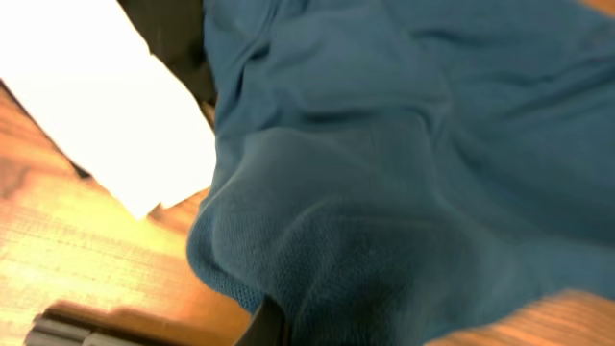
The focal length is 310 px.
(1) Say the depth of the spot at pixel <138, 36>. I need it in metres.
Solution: Maybe 0.269 metres.
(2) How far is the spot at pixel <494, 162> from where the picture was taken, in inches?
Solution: 13.8 inches or so.
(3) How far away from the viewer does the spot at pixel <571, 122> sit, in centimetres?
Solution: Roughly 36.5 centimetres.
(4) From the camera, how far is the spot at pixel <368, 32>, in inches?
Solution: It's 12.9 inches away.
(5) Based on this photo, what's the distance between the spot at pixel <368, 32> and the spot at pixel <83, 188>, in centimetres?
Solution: 33.0 centimetres
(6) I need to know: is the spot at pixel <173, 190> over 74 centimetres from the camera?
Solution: no
